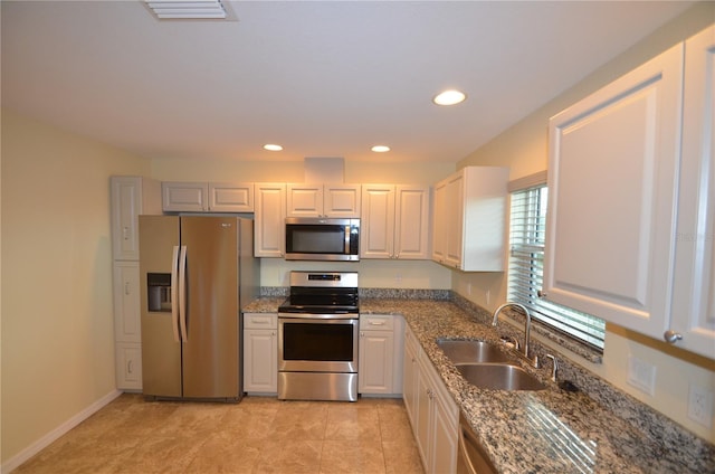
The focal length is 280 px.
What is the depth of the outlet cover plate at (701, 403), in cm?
90.7
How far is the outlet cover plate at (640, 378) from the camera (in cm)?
109.4
